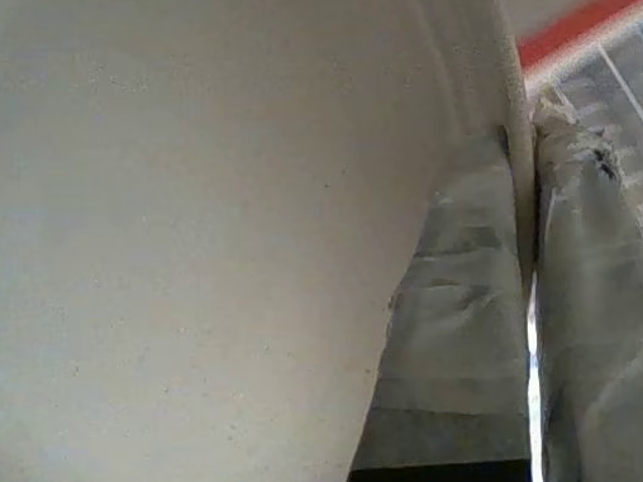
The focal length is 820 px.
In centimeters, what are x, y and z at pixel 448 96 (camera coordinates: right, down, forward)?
(2.6, -2.9, 16.4)

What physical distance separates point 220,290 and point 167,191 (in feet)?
0.09

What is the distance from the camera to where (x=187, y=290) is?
0.21m

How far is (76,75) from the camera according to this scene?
0.22 m

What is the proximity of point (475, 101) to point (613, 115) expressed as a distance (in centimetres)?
31.5

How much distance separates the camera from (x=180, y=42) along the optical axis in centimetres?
20.6

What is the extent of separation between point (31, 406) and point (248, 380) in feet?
0.20

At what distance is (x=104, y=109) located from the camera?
0.711 ft

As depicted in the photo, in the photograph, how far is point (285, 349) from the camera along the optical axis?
0.631 ft

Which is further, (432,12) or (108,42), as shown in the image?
(108,42)

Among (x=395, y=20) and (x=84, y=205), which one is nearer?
(x=395, y=20)

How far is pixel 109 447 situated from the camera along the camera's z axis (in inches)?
8.29

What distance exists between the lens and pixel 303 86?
0.620 feet

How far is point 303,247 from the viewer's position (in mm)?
191

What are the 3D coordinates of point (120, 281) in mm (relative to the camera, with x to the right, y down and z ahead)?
(-48, 10, 215)

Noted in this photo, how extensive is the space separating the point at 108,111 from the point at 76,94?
0.01 m

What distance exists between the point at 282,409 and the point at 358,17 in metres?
0.09

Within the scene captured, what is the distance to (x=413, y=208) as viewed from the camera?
0.569 ft

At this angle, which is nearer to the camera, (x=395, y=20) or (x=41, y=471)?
(x=395, y=20)

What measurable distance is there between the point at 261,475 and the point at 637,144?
0.30m

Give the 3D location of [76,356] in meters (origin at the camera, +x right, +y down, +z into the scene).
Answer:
(-0.059, 0.028, 0.218)
